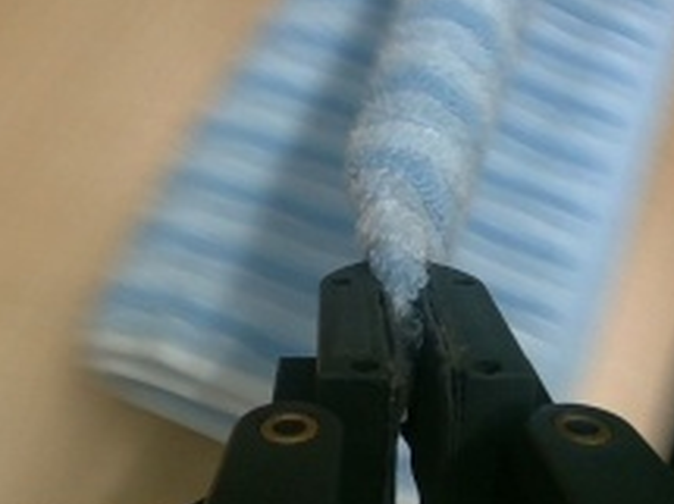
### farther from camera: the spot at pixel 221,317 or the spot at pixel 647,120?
the spot at pixel 647,120

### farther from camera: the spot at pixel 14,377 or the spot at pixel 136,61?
the spot at pixel 136,61

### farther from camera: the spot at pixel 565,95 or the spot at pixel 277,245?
the spot at pixel 565,95

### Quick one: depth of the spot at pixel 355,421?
3 in

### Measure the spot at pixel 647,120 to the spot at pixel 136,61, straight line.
7 in

